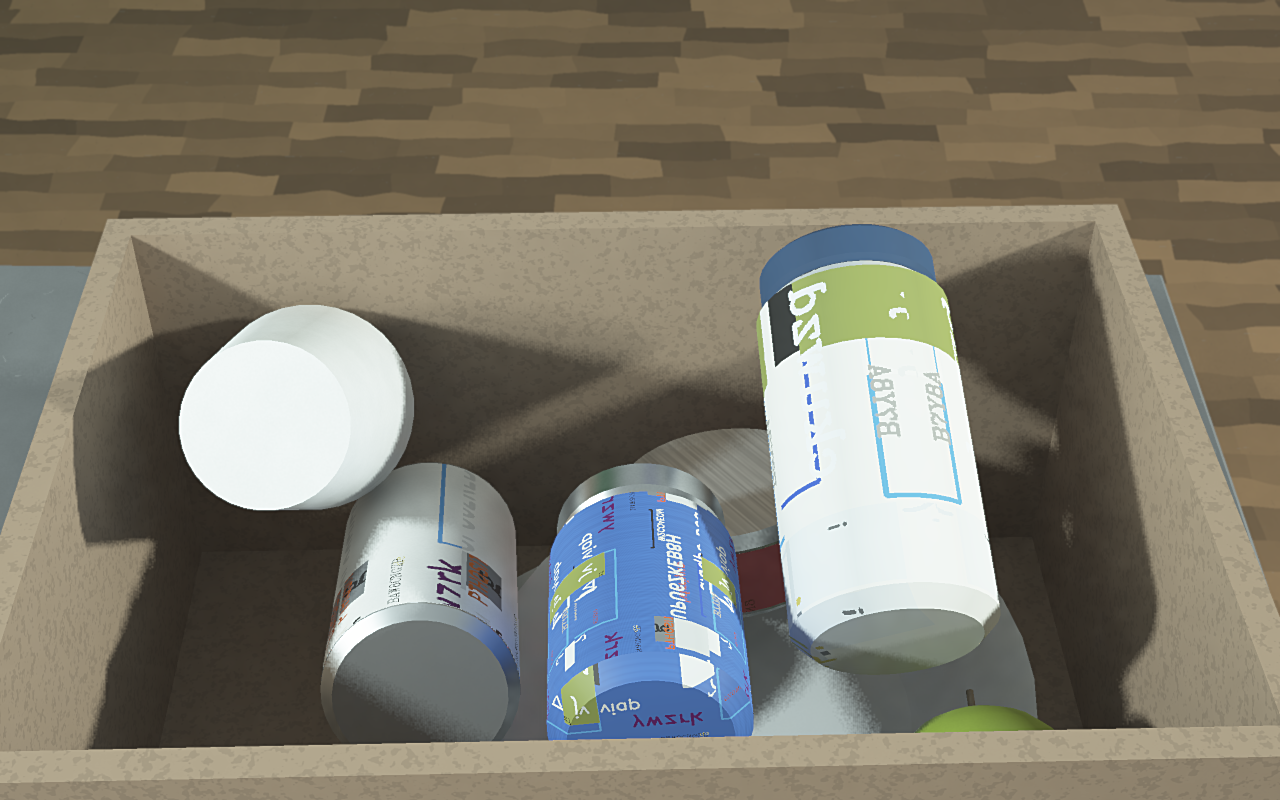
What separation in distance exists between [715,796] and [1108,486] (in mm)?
242

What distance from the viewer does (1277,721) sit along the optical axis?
50.1 centimetres

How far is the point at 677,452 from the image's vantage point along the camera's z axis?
691mm

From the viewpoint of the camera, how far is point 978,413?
0.738 meters

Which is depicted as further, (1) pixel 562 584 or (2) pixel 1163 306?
(2) pixel 1163 306

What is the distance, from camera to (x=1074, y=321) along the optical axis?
708 millimetres

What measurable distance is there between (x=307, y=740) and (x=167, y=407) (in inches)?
5.65

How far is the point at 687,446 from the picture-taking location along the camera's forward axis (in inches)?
27.34

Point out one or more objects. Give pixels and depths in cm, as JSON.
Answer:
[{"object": "cup", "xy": [298, 411], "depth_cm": 58.0}]

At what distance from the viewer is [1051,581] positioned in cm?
75.3

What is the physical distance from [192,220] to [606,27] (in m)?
2.336

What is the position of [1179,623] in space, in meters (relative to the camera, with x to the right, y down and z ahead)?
(0.174, 0.072, 0.585)

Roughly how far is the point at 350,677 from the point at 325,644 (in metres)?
0.151

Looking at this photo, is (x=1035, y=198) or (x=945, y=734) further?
(x=1035, y=198)

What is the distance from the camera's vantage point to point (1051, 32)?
293.5 cm

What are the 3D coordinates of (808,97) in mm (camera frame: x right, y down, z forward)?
(259, -465, 2783)

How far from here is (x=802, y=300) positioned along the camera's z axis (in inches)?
23.99

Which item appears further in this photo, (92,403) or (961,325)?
(961,325)
